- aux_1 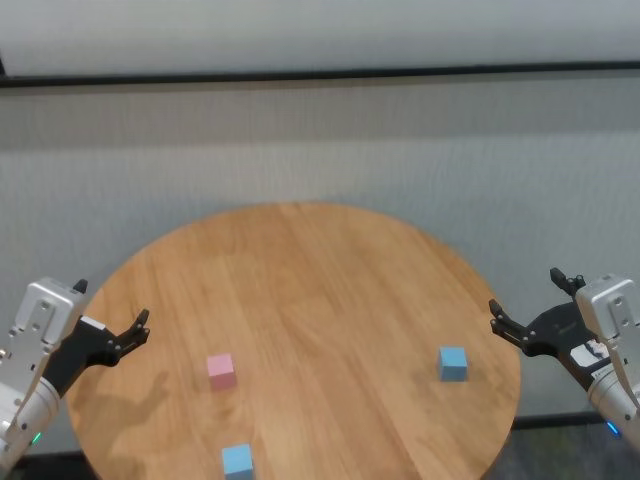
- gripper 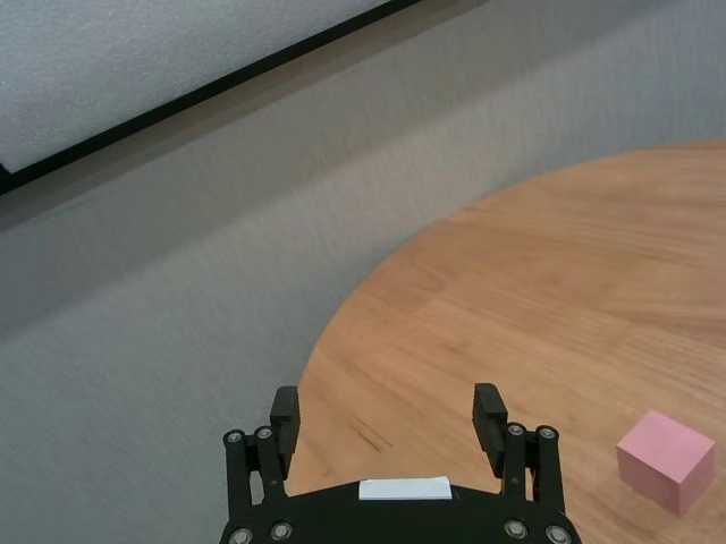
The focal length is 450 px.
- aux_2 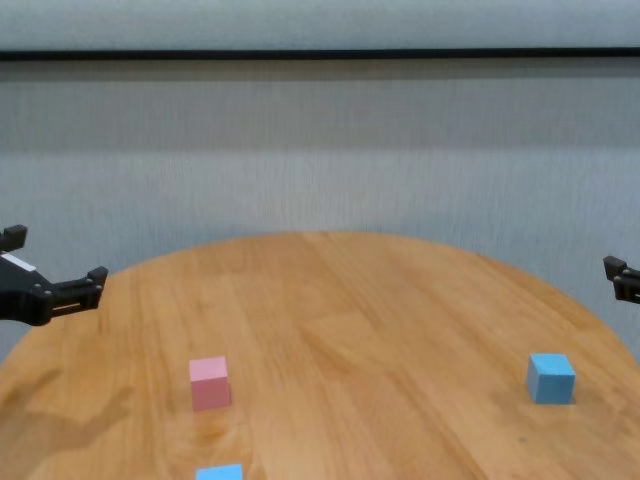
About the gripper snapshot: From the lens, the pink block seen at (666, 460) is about 211mm away.
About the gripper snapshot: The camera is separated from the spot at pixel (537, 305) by 375mm.
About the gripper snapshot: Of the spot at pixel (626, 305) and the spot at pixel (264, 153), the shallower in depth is the spot at pixel (626, 305).
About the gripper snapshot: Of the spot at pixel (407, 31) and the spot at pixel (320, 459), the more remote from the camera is the spot at pixel (407, 31).
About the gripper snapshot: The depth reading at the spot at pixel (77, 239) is 429mm.
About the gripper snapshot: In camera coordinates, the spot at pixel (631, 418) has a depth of 265mm.
